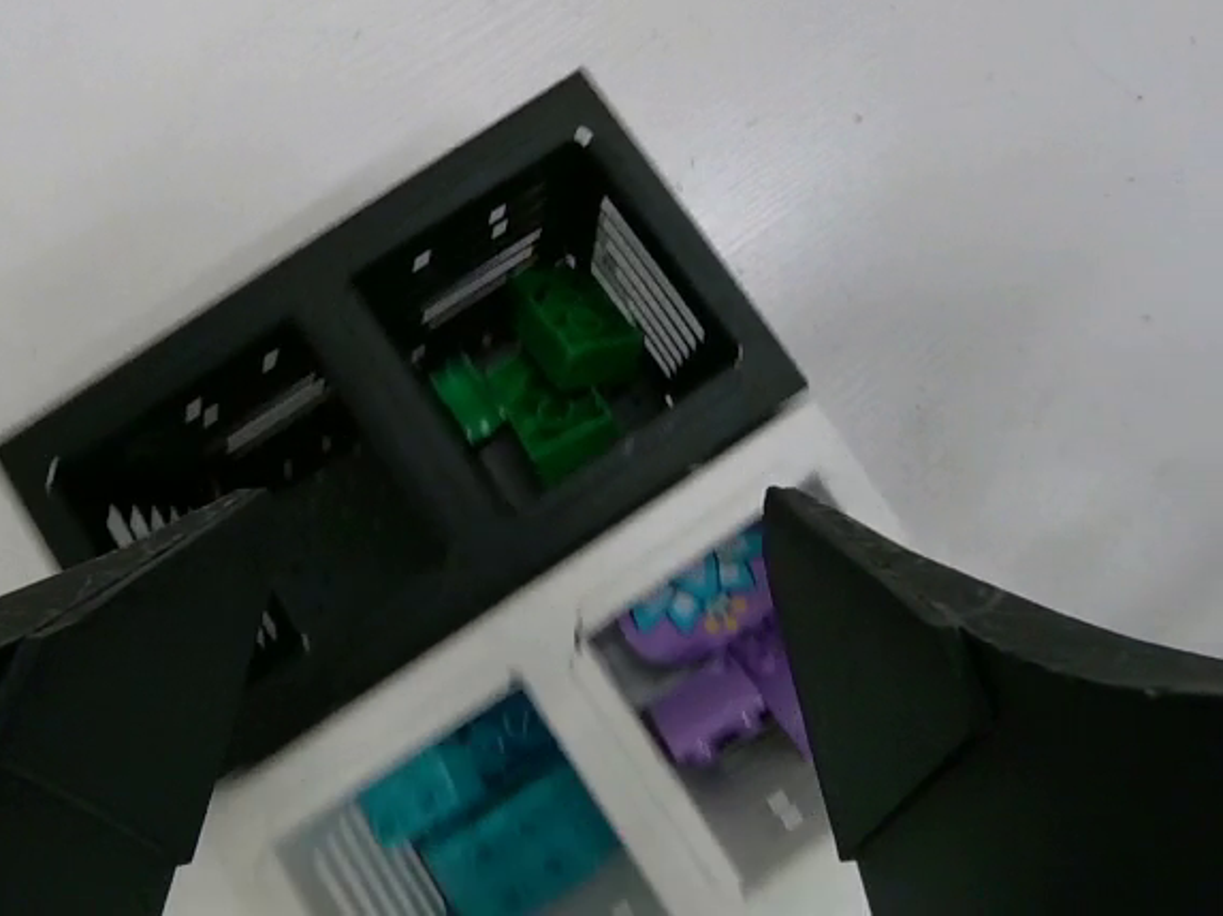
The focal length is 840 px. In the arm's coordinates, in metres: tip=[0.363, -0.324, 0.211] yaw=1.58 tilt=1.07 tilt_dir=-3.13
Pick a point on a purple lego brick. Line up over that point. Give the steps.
Purple lego brick: pixel (713, 712)
Spot straight below the gripper: (525, 525)
Offset right in the image ≈ 0.055 m
Offset up in the image ≈ -0.054 m
Image right, in the arm's axes = (cos(yaw), sin(yaw)) = (cos(1.58), sin(1.58)) = (-0.009, 1.000)
Image up, in the arm's axes = (-sin(yaw), cos(yaw)) = (-1.000, -0.009)
Move = offset right * image right + offset up * image up = 0.055 * (-0.009, 1.000) + (-0.054) * (-1.000, -0.009) = (0.054, 0.055) m
Target = tip + move = (0.363, -0.324) + (0.054, 0.055) = (0.417, -0.269) m
Distance to move = sqrt(0.054^2 + 0.055^2) = 0.077 m
Lined up to begin with (within 0.02 m)? 0.077 >= 0.02, so no
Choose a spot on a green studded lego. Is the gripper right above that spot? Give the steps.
Green studded lego: pixel (575, 334)
Spot straight below the gripper: (525, 525)
Offset right in the image ≈ 0.016 m
Offset up in the image ≈ 0.070 m
Image right, in the arm's axes = (cos(yaw), sin(yaw)) = (cos(1.58), sin(1.58)) = (-0.009, 1.000)
Image up, in the arm's axes = (-sin(yaw), cos(yaw)) = (-1.000, -0.009)
Move = offset right * image right + offset up * image up = 0.016 * (-0.009, 1.000) + 0.070 * (-1.000, -0.009) = (-0.070, 0.015) m
Target = tip + move = (0.363, -0.324) + (-0.070, 0.015) = (0.293, -0.309) m
Distance to move = sqrt((-0.070)^2 + 0.015^2) = 0.072 m
Lined up (within 0.02 m)? 0.072 >= 0.02, so no
